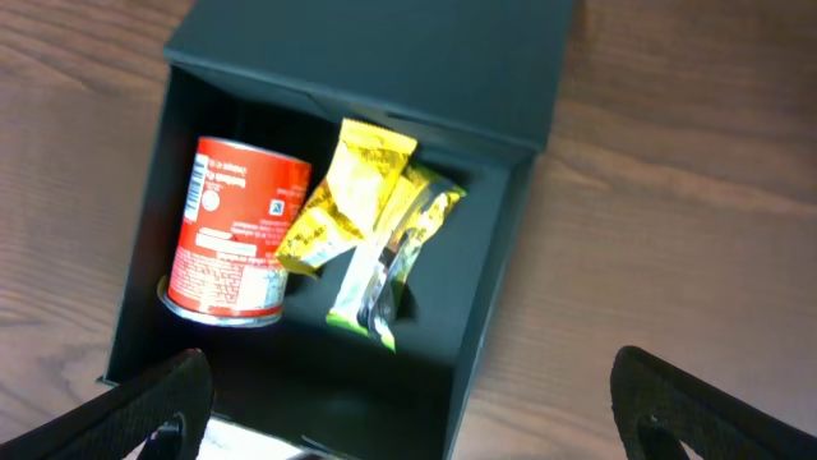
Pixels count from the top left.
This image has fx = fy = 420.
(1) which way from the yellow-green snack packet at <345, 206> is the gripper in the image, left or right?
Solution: right
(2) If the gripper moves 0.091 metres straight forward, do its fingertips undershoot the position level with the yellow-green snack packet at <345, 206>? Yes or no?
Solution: yes
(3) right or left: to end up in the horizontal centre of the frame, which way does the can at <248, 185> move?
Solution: right
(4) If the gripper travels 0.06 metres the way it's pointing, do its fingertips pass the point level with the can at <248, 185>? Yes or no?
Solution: no
